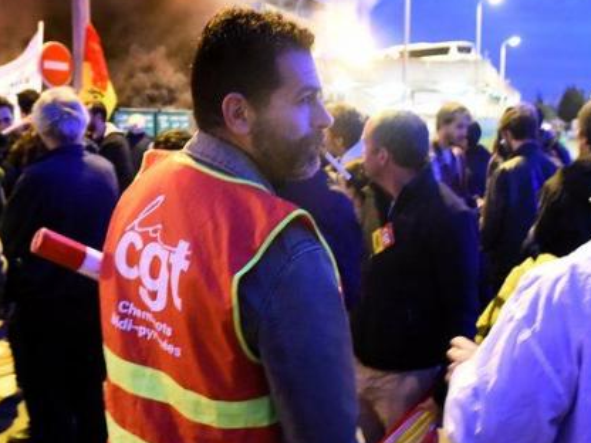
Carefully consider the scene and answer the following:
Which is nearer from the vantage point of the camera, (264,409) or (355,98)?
(264,409)

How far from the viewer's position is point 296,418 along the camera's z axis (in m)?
1.46

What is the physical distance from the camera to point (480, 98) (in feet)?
96.8

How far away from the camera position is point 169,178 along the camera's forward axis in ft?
5.40

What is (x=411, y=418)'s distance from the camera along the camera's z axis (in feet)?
7.26

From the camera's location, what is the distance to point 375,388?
10.6 ft

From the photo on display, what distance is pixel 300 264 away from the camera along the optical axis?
1.45 meters

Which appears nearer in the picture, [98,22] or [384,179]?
[384,179]

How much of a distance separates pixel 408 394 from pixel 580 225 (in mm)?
991

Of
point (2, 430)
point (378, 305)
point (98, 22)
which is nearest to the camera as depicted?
point (378, 305)

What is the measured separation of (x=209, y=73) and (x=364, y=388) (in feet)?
6.45

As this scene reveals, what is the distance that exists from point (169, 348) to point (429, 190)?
1.86 m

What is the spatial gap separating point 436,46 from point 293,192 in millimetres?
50168

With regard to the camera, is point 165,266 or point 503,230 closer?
point 165,266

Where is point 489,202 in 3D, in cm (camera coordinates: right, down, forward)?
(125, -13, 529)

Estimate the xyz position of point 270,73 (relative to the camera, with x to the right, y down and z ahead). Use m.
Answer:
(-0.05, -0.30, 1.59)

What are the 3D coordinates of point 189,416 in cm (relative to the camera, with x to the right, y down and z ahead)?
(-20, 37, 151)

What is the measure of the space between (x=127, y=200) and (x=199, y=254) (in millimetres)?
376

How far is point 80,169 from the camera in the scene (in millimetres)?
3576

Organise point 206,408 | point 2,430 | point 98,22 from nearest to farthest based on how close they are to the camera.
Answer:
point 206,408 → point 2,430 → point 98,22

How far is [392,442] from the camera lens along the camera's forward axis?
2051mm

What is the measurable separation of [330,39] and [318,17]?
1961 mm

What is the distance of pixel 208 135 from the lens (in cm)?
164
